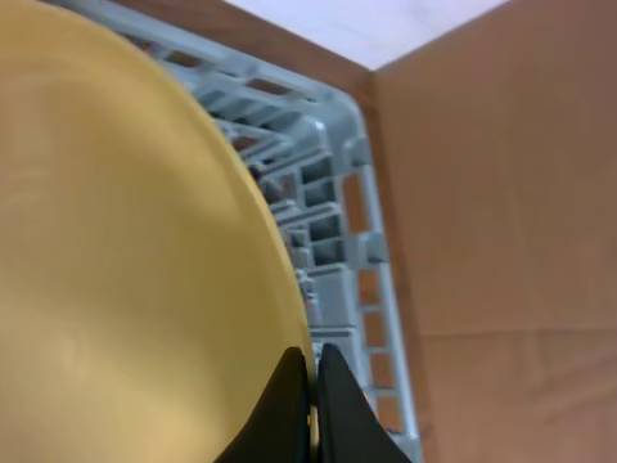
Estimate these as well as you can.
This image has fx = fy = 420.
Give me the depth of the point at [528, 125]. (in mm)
Approximately 505 mm
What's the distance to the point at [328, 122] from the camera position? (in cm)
Approximately 41 cm
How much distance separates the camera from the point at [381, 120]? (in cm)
Approximately 65 cm
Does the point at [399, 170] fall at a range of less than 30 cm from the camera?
No
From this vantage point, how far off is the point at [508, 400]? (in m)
Approximately 0.52 m
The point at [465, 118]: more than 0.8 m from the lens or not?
No
